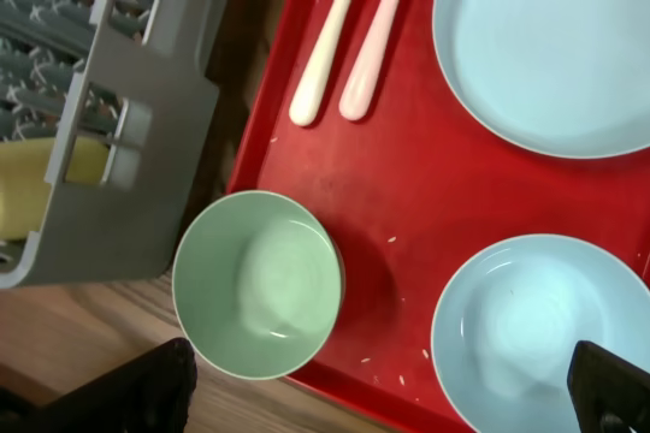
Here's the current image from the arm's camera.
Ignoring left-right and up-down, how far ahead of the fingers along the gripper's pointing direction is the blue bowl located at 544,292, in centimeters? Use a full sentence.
Along the gripper's pointing direction, the blue bowl located at 544,292 lies ahead of the fingertips by 13.2 centimeters.
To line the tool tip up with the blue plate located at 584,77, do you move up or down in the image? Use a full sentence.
In this camera frame, the fingers aim at the blue plate located at 584,77 once they move up.
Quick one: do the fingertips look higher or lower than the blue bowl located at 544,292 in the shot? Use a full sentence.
In the shot, the fingertips appear lower than the blue bowl located at 544,292.
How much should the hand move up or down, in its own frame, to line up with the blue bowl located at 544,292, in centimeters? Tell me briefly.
You'd move 7.5 centimeters down.
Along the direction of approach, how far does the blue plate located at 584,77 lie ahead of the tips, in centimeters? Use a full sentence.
The fingertips would come level with the blue plate located at 584,77 after a forward move of 19.2 centimeters.
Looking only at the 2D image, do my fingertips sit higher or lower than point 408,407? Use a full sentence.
The fingertips are higher in the 2D image.
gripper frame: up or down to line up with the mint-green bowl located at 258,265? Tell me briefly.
The gripper should go down.
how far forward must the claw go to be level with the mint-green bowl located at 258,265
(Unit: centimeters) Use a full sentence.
For the fingertips to be even with the mint-green bowl located at 258,265, the arm must advance 17.6 centimeters.
